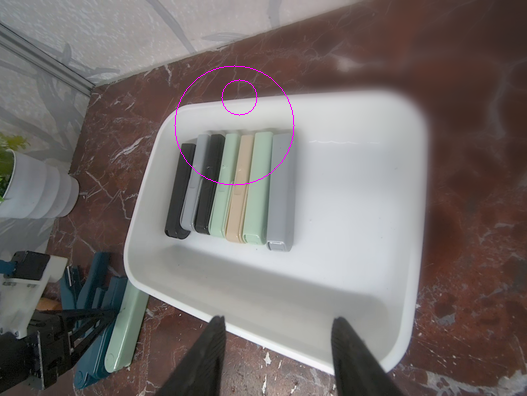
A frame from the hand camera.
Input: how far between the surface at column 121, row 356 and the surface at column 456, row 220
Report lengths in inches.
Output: roughly 18.9 inches
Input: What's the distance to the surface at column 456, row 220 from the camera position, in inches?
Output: The camera is 8.8 inches from the surface at column 456, row 220.
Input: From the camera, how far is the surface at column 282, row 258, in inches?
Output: 11.5 inches, roughly.
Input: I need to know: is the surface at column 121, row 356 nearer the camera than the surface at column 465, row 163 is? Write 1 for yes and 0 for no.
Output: 0
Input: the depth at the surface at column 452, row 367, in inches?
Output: Maybe 7.9 inches.
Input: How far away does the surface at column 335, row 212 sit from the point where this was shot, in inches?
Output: Roughly 10.8 inches.
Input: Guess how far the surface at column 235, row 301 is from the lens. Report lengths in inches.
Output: I'd estimate 11.4 inches.
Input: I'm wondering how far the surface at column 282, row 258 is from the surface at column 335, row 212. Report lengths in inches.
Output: Roughly 3.5 inches.
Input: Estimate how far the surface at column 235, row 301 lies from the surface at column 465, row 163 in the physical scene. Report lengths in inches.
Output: roughly 12.2 inches
